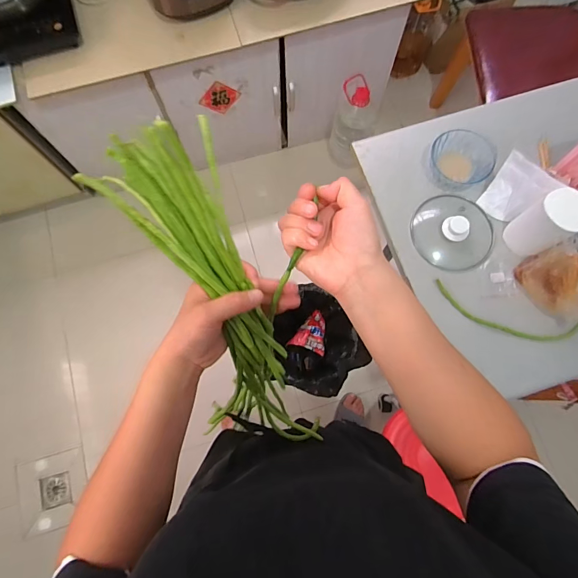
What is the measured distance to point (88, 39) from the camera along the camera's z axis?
111.9 cm

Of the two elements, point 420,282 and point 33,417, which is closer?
point 420,282

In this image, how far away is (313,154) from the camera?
177.6cm

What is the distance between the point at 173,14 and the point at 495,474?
135.9cm

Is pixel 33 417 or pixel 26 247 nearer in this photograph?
pixel 33 417

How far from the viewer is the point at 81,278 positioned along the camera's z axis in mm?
1595

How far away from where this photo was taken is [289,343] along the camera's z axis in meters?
1.15

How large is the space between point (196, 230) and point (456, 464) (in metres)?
0.33

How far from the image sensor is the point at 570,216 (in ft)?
2.05

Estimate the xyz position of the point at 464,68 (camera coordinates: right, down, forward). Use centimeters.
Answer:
(77.0, -96.6, 163.3)

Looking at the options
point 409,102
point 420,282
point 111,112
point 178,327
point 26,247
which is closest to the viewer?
point 178,327

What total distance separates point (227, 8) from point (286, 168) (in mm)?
787

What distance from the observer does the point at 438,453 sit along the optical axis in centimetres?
36.0

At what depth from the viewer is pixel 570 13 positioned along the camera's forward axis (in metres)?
1.31

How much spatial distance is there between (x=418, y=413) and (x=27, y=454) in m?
1.69

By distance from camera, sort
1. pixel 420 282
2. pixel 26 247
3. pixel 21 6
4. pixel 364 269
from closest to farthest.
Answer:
pixel 364 269, pixel 420 282, pixel 21 6, pixel 26 247

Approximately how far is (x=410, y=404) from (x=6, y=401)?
1759 millimetres

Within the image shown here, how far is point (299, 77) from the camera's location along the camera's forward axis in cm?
136.8

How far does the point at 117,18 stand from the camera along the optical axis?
113.6 cm

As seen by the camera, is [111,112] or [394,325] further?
[111,112]

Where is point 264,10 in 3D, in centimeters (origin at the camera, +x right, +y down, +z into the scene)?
(-7.3, -83.6, 111.8)

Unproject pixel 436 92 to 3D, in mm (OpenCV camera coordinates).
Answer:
(733, -976, 1850)

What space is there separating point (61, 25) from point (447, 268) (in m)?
1.22
